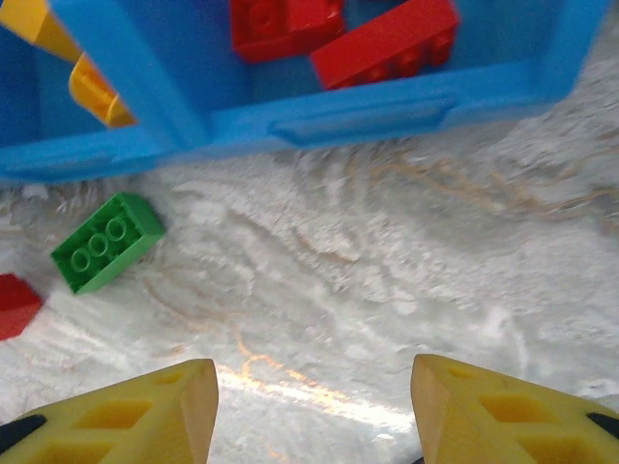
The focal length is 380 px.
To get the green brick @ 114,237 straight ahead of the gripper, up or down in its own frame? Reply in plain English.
To aim directly at the green brick @ 114,237, the end effector must shift, in its own frame, down.
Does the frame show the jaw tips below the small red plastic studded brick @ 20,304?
Yes.
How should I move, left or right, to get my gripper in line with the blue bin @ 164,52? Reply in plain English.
From the hand's current position, the blue bin @ 164,52 is to the left.
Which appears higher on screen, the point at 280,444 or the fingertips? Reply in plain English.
The fingertips are higher in the photo.
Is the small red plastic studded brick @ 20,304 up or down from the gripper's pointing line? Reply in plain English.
To aim directly at the small red plastic studded brick @ 20,304, the end effector must shift, in its own frame, down.
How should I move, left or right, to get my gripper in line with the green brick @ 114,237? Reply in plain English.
From the hand's current position, the green brick @ 114,237 is to the left.
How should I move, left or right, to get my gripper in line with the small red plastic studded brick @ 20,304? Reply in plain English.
From the hand's current position, the small red plastic studded brick @ 20,304 is to the left.
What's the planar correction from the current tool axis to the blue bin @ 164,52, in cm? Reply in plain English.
To line the gripper up with the blue bin @ 164,52 in its own frame, it should move 5.3cm left and 7.3cm up.
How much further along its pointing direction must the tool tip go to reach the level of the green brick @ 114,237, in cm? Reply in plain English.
For the fingertips to be even with the green brick @ 114,237, the arm must advance 12.9cm.
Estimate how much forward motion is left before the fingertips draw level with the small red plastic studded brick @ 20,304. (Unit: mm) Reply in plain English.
Moving straight along its axis, the tool tip reaches the level of the small red plastic studded brick @ 20,304 after 133mm.
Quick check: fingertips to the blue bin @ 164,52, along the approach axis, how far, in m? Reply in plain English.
The blue bin @ 164,52 lies ahead of the gripper tips, along the gripper axis, by 0.081m.
